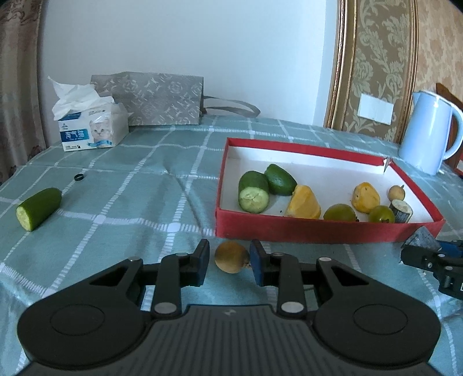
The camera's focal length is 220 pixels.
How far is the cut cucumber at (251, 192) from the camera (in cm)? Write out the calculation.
Actual span ≈ 3.1 cm
Edges: (238, 192), (268, 192)
Span in pixels = 268 − 238 = 30 px
Distance = focal length × actual span / span in pixels = 220 × 3.1 / 30 = 22.7 cm
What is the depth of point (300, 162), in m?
0.35
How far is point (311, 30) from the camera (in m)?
0.59
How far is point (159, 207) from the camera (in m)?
0.23
